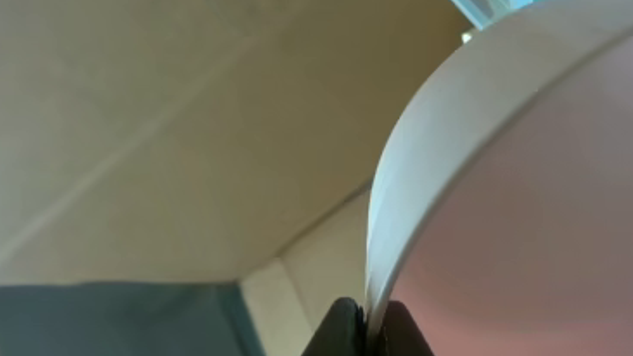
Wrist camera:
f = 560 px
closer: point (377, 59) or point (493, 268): point (493, 268)
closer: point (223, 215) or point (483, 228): point (483, 228)
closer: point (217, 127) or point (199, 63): point (199, 63)
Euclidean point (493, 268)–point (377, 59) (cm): 72.8
